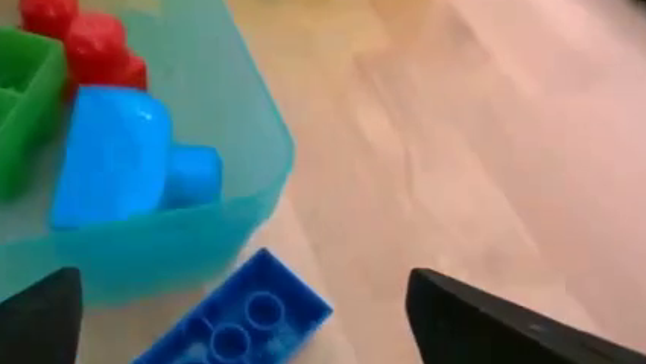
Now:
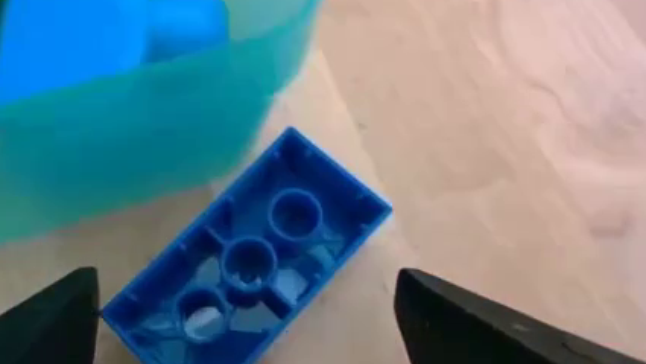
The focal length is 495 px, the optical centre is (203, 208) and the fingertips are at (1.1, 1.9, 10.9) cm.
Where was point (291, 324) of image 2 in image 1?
out of view
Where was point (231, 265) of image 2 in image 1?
[217, 345]
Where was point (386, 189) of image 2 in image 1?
[329, 295]
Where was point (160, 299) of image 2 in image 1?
out of view
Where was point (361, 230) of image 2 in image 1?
[310, 325]
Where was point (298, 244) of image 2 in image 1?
[266, 332]
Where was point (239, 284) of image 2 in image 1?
[222, 358]
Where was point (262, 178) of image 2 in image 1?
[241, 283]
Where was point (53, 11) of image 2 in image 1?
[103, 159]
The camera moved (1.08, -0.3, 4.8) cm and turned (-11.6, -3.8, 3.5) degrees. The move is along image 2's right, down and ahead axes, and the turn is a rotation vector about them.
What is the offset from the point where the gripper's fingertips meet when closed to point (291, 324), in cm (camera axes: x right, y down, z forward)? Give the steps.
Match in image 1: out of view, so can't triangulate
Depth by eye: about 12.3 cm
Right of the camera = (x - centre x) * depth / focal length = (291 - 203) * 12.3 / 495 = 2.2 cm
Down from the camera = (y - centre y) * depth / focal length = (324 - 208) * 12.3 / 495 = 2.9 cm
Offset = (right, down, depth) - fingertips = (2.2, 2.9, 12.3) - (1.1, 1.9, 10.9) = (1.1, 1.0, 1.4) cm
If I closed now, would that point be between the fingertips? maybe
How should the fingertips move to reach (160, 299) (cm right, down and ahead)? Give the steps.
Match in image 1: out of view, so can't triangulate
Depth by eye: about 11.3 cm
Right of the camera = (x - centre x) * depth / focal length = (160 - 203) * 11.3 / 495 = -1.0 cm
Down from the camera = (y - centre y) * depth / focal length = (299 - 208) * 11.3 / 495 = 2.1 cm
Offset = (right, down, depth) - fingertips = (-1.0, 2.1, 11.3) - (1.1, 1.9, 10.9) = (-2.1, 0.2, 0.4) cm
If I closed now, would that point be between the fingertips? maybe
